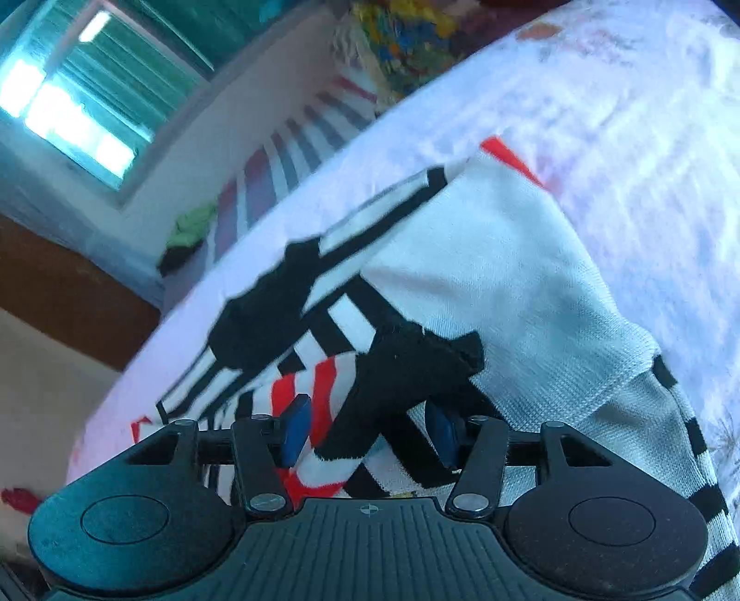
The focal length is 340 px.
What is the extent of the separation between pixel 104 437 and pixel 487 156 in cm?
77.8

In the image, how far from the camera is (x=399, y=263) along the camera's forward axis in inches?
9.01

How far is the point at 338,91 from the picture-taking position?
1.274 meters

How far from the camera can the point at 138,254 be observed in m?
1.621

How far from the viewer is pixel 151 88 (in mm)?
1272

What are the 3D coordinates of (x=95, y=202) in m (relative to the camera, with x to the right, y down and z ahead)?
(-1.510, -0.647, 1.358)

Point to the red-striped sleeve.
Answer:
(319,393)

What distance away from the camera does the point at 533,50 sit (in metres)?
0.266

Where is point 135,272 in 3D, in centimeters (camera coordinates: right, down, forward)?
(-130.8, -26.6, 157.6)

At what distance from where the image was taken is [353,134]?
989mm

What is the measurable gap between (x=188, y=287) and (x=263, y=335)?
1.142 m

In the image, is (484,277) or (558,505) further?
(484,277)

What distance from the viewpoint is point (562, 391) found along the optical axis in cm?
13.6

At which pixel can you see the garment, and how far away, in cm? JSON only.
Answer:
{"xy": [500, 278], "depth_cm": 18.0}

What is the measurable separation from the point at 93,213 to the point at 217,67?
103.4 cm

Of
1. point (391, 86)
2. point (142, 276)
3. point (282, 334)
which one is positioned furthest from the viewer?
point (142, 276)

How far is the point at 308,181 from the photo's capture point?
0.403m

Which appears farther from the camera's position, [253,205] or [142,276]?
[142,276]

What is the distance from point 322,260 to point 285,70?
61.47 inches
